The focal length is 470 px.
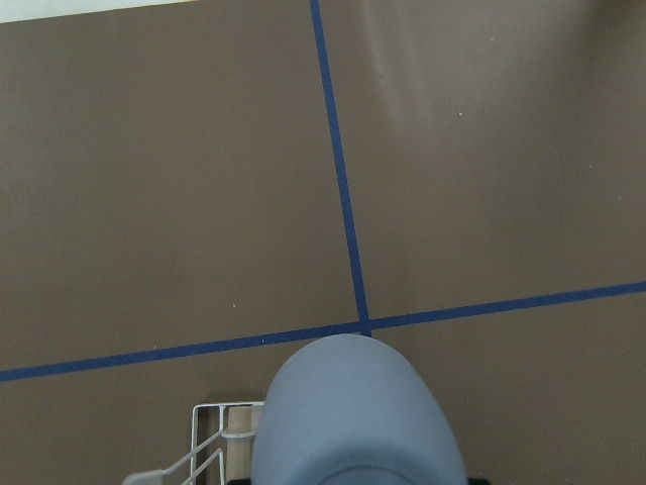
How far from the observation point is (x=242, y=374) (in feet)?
1.494

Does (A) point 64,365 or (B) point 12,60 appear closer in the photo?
(A) point 64,365

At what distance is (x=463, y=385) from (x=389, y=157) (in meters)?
0.246

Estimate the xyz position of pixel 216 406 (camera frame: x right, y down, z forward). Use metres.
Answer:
(-0.101, 0.154, 0.446)

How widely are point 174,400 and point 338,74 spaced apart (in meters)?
0.385

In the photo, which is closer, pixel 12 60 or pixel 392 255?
pixel 392 255

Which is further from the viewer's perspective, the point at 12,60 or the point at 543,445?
the point at 12,60

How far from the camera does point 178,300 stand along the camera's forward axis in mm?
471

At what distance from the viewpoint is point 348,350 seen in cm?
17.3

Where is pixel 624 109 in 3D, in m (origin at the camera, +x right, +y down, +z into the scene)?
(0.337, -0.151, 0.521)

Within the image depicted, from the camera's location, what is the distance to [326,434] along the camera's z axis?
13.4 cm

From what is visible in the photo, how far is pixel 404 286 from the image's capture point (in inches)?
18.72

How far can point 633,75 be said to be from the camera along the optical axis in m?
0.531

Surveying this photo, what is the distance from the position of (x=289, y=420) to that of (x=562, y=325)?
16.12 inches

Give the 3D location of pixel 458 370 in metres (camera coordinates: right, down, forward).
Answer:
(0.133, 0.123, 0.458)

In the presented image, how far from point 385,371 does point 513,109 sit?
1.466 ft

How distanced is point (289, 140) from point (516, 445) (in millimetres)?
380

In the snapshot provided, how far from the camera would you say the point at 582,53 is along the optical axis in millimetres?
537

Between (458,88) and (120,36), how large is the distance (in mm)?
390

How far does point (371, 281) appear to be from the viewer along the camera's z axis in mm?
476

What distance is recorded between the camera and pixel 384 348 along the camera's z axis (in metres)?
0.181
